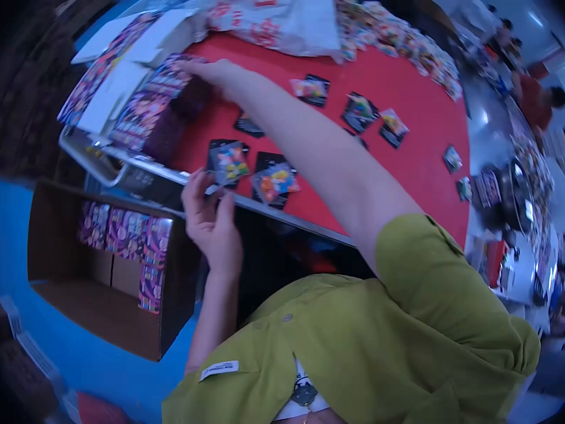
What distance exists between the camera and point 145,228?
649 millimetres

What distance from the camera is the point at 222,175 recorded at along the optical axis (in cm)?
36.9

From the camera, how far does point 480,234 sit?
17.61 inches

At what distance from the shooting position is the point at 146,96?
0.875ft

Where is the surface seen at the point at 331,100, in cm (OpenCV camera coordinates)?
(10.2, -23.8, 41.4)

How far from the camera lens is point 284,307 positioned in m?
0.253

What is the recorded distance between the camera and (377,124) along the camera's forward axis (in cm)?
42.2

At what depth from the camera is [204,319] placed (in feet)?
0.928

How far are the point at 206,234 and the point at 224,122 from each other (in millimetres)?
233

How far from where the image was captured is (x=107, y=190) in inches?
24.63

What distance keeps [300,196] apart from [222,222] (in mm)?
178

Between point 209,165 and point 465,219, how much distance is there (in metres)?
0.647

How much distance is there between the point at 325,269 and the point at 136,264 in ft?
2.085

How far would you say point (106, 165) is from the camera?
0.515 m

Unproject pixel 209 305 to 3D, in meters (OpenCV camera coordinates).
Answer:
(-0.107, 0.133, 0.280)

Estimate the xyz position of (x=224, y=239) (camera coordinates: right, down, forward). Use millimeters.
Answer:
(-71, 33, 258)
